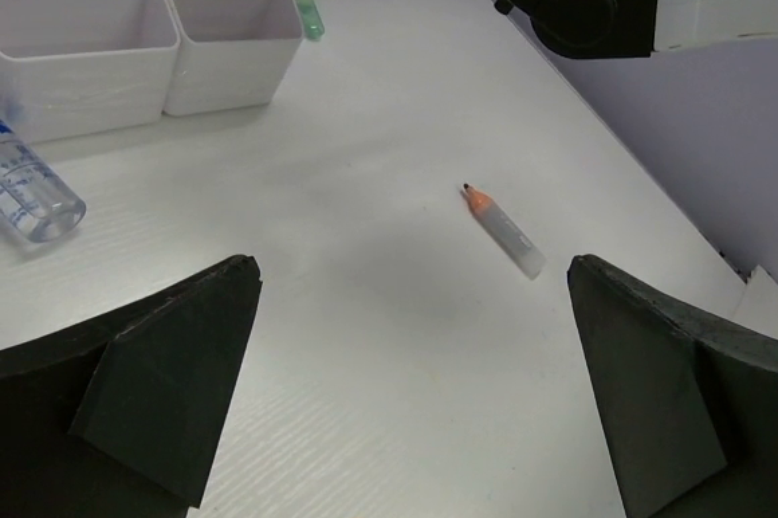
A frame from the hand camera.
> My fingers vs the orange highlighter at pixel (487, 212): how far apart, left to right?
Right 5.6 cm
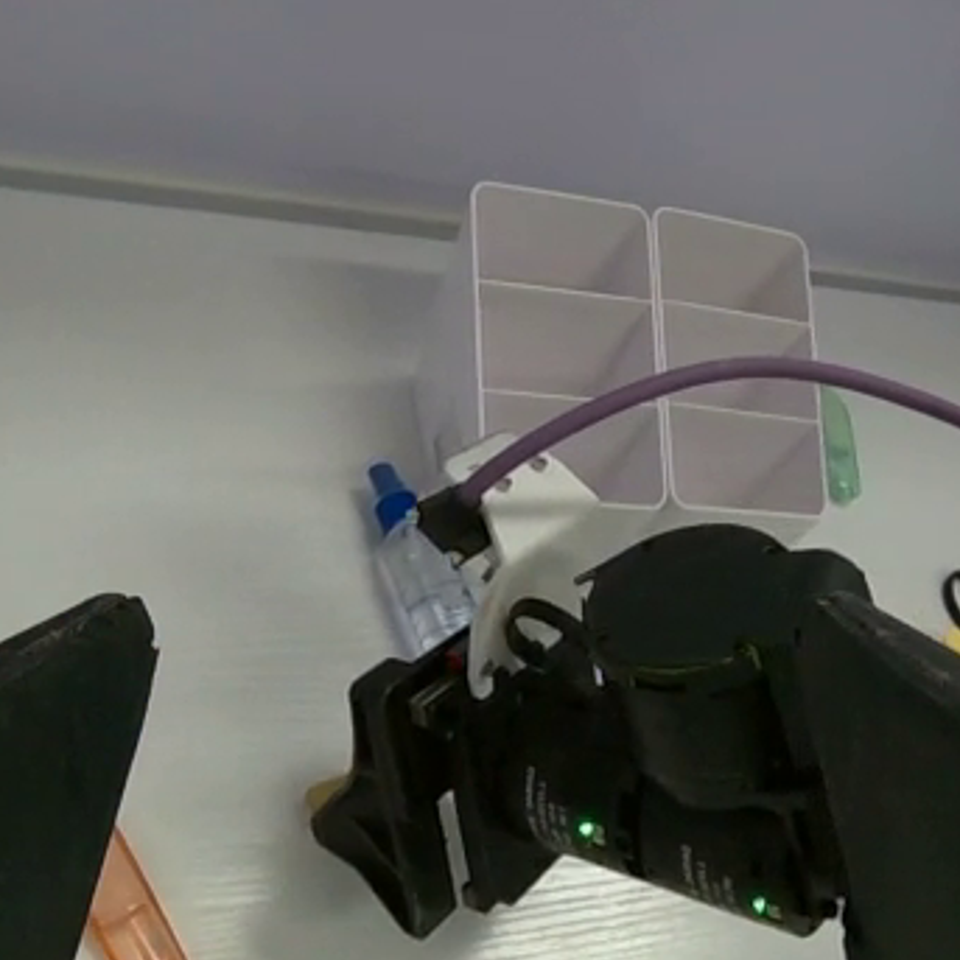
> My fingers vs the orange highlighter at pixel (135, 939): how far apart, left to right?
Left 12.7 cm
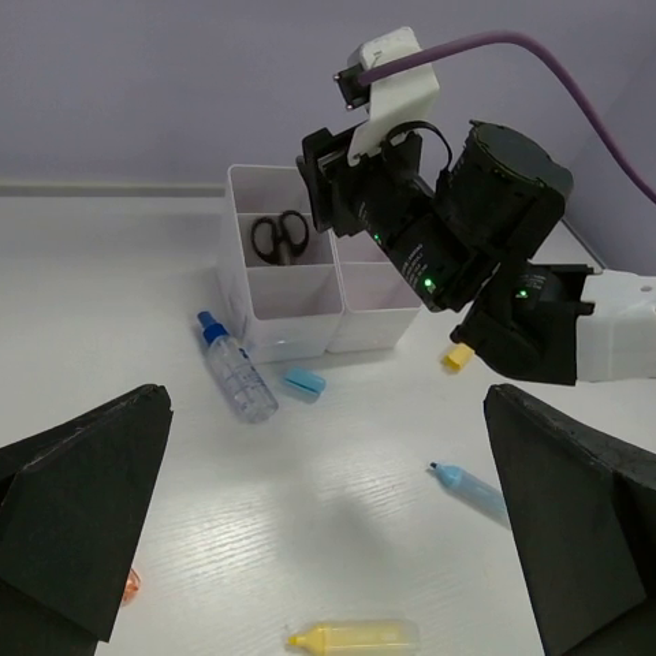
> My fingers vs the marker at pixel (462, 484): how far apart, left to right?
Right 11.7 cm
